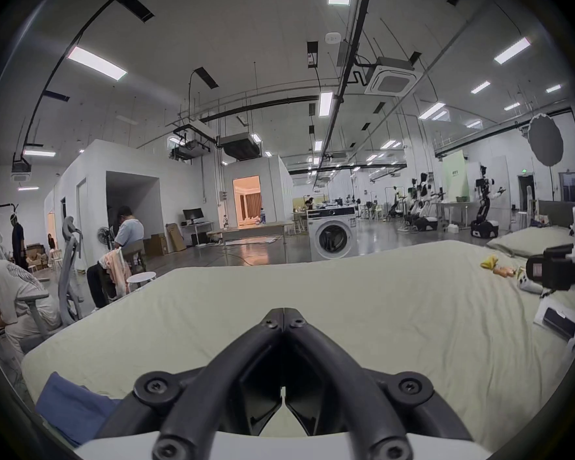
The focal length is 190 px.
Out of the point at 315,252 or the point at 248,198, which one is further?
the point at 248,198

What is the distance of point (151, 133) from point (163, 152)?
1.182m

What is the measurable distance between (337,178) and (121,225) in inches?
309.47

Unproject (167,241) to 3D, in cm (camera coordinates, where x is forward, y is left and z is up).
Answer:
(477.5, 358.4, -33.9)

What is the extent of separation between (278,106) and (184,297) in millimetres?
7882

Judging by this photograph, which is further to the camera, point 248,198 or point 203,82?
point 248,198

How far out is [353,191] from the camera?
7.754 metres

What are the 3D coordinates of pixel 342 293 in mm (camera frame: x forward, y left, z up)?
(614, -197, -224)

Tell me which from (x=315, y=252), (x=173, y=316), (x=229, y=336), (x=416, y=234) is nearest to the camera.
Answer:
(x=229, y=336)

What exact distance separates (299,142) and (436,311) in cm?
958.5

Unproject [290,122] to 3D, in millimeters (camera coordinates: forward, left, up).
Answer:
(7900, -183, 5121)

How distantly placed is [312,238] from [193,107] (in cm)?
667.2

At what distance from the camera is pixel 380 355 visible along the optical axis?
0.298 meters

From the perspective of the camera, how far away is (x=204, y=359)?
0.318 m

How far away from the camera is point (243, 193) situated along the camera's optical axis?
7338mm

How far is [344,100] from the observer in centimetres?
605.2

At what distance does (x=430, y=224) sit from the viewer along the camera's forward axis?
387.6 centimetres

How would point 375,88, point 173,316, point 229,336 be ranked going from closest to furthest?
point 229,336
point 173,316
point 375,88

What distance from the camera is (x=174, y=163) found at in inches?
203.94

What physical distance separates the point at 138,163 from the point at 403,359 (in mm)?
5821

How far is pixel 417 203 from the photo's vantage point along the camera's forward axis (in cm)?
448.7

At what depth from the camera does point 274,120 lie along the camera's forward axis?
7535 mm
